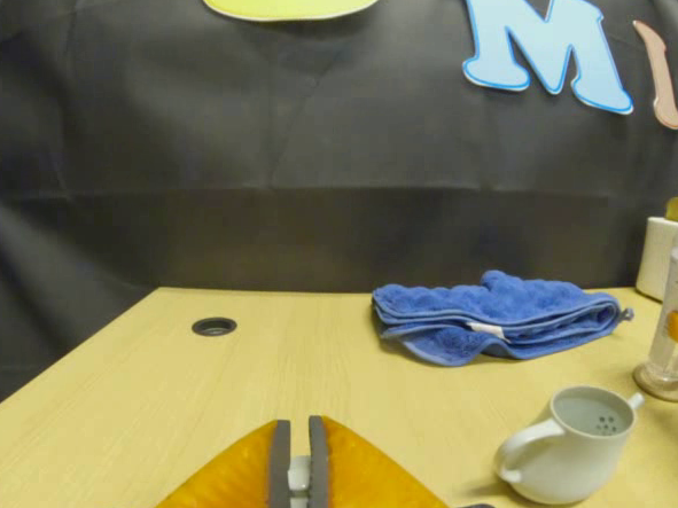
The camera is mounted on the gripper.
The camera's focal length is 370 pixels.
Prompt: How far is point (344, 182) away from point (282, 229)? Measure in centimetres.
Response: 12.5

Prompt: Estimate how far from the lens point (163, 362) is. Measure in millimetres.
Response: 338

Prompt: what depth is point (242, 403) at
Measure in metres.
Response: 0.286

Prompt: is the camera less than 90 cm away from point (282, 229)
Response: yes

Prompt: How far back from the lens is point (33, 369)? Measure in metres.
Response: 0.553

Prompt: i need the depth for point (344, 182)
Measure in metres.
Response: 0.540

